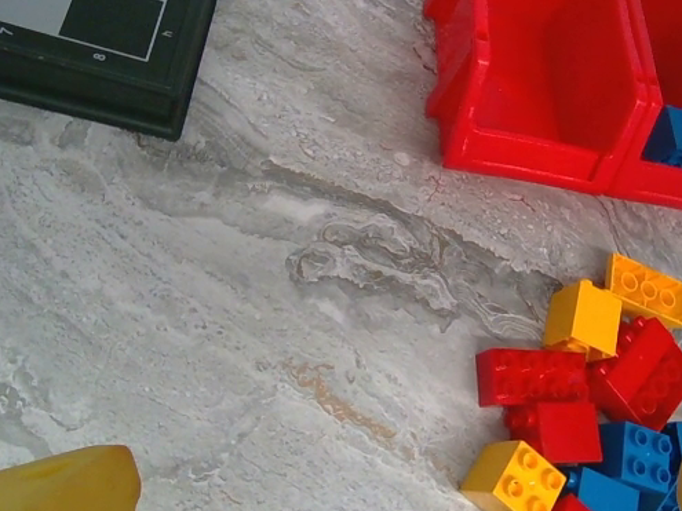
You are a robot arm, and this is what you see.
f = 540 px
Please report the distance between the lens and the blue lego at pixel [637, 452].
29.7 cm
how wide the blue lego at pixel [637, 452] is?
3.8 cm
